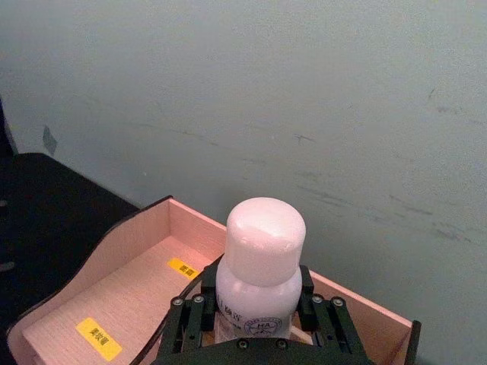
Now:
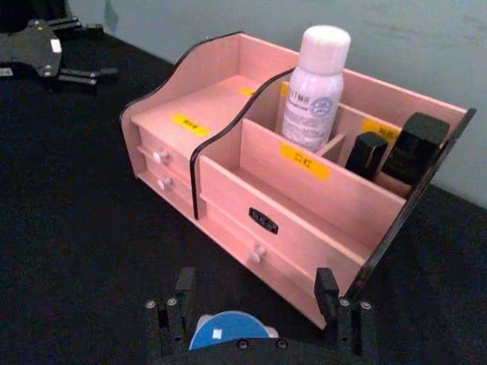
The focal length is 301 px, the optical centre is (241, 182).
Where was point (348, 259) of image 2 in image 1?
out of view
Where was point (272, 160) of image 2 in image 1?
out of view
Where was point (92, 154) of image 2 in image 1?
out of view
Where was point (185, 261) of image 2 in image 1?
out of view
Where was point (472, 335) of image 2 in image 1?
out of view
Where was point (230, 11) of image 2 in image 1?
[166, 155]
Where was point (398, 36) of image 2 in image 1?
[332, 203]
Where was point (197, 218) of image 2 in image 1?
out of view
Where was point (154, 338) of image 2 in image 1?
on the gripper
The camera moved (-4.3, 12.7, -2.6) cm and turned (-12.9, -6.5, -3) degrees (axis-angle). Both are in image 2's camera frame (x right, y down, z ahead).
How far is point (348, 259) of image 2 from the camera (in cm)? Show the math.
Match in image 1: out of view, so can't triangulate
Depth by eye ≈ 19.8 cm
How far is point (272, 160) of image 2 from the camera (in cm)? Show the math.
Match in image 1: out of view, so can't triangulate
Depth by eye ≈ 28.7 cm
